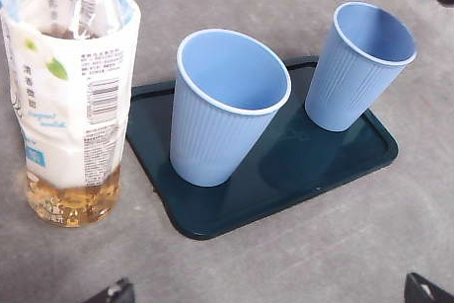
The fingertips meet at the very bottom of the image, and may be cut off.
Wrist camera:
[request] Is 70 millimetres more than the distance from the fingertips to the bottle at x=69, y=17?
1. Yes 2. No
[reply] 2
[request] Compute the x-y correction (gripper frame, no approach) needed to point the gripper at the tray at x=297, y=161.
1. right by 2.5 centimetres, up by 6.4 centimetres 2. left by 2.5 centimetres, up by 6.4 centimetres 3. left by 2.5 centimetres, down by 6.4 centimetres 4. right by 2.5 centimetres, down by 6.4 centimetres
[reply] 4
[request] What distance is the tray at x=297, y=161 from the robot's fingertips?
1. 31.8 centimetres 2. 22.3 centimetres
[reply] 1
